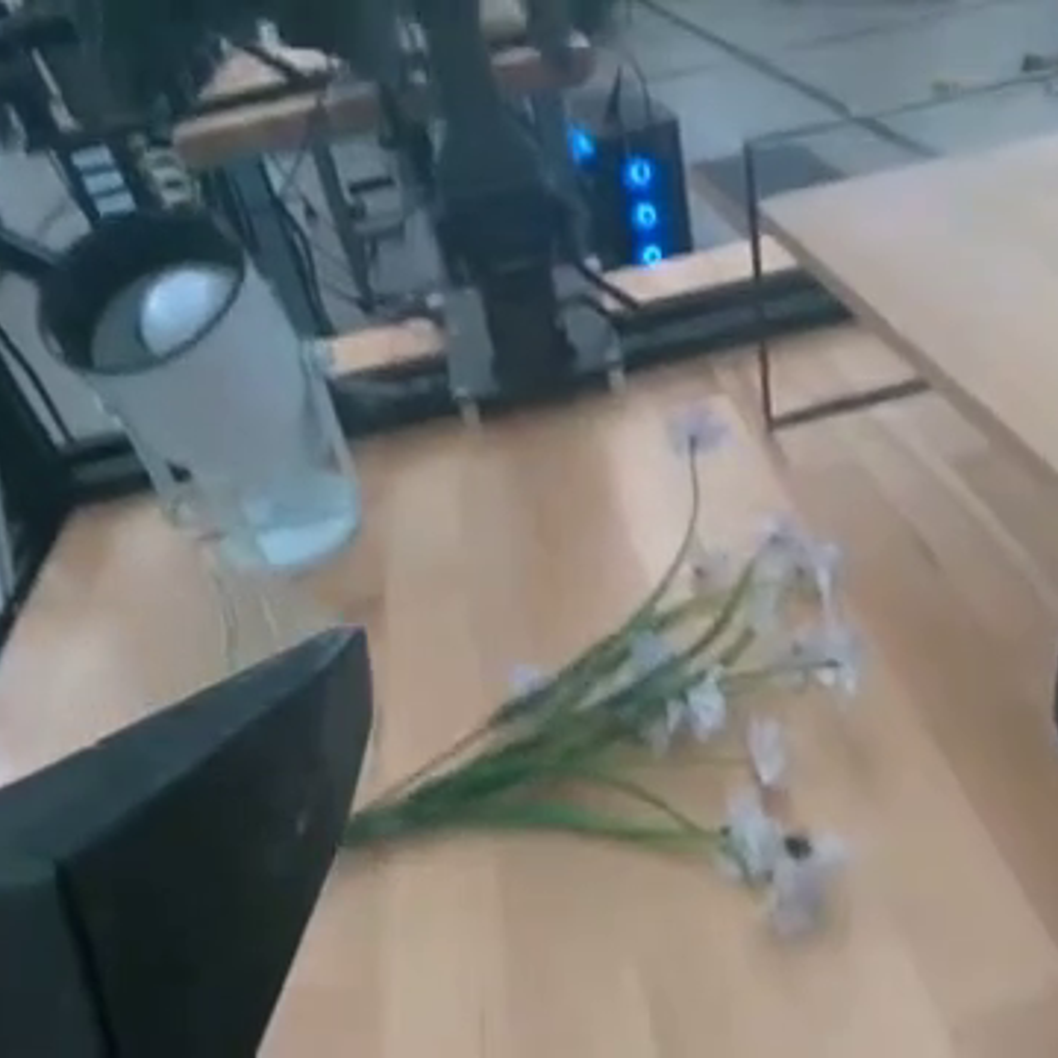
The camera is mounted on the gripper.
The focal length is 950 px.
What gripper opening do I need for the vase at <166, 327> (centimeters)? I'd estimate 10.3 centimeters.
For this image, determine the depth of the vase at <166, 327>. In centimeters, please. Maybe 47.1 centimeters.
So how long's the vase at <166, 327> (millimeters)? around 214 millimeters
